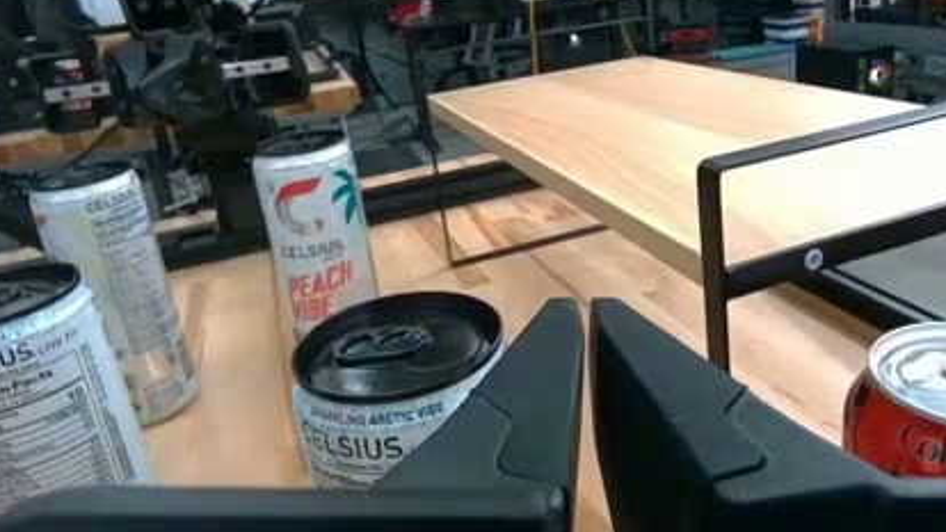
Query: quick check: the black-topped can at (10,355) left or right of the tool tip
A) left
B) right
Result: A) left
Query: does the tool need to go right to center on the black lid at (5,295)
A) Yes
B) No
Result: B) No
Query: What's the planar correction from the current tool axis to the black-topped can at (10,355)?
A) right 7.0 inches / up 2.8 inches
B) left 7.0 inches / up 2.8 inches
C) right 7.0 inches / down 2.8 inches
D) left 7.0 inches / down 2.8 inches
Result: D) left 7.0 inches / down 2.8 inches
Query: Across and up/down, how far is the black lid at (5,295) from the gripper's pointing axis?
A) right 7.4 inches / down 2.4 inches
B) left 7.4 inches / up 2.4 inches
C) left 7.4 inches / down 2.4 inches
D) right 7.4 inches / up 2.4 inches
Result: C) left 7.4 inches / down 2.4 inches
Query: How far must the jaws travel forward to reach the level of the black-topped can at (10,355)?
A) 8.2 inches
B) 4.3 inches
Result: B) 4.3 inches
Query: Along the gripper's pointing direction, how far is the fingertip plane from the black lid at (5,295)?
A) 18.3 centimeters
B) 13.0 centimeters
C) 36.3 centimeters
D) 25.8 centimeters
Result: B) 13.0 centimeters
